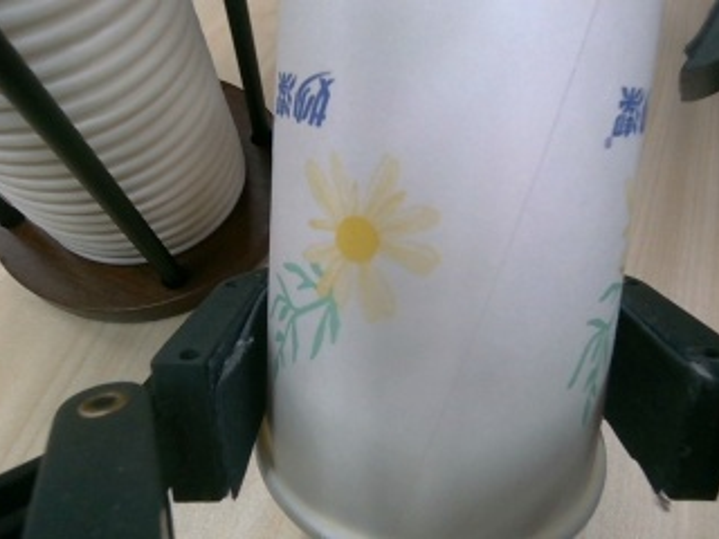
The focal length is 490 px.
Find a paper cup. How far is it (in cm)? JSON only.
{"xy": [461, 113], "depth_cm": 4.8}
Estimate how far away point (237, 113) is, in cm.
19.3
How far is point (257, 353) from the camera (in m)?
0.076
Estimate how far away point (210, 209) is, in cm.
16.1
